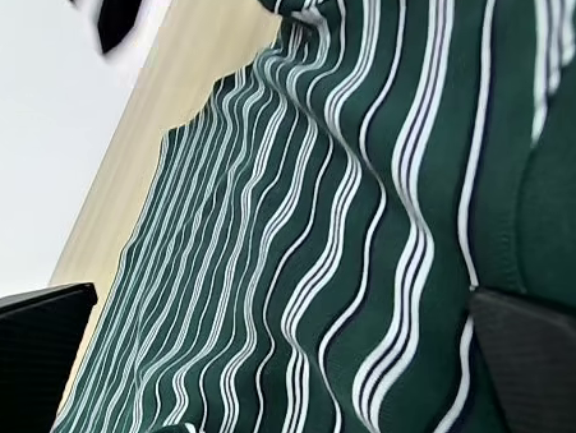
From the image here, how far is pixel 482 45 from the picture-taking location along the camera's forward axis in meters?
0.134

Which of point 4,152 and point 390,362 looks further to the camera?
point 4,152

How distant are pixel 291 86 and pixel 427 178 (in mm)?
122

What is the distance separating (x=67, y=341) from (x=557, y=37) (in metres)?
0.147

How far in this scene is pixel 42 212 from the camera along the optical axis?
0.700 m

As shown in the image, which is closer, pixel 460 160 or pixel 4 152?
pixel 460 160

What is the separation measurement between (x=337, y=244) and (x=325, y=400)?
0.182 feet

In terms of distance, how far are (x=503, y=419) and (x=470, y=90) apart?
9.6 cm

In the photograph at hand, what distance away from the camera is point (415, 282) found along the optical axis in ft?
0.380

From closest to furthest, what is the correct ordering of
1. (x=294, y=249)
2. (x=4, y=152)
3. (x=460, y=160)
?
(x=460, y=160) < (x=294, y=249) < (x=4, y=152)

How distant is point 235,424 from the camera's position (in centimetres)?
13.9

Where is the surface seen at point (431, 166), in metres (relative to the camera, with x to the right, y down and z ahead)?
(0.044, -0.015, 0.124)

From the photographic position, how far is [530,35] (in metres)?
0.123

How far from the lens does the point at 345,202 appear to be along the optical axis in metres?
0.153

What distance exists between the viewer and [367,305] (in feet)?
0.406

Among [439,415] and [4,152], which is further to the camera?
[4,152]

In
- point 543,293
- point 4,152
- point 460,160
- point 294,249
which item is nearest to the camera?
point 543,293

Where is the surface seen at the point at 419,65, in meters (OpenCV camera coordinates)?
(0.047, -0.054, 0.150)

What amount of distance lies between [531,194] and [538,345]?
4.9cm

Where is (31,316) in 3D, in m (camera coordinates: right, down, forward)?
(-0.047, 0.018, 0.067)

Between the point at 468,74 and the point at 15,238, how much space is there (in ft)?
2.536

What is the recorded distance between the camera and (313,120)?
196 mm

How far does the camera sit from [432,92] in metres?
0.140
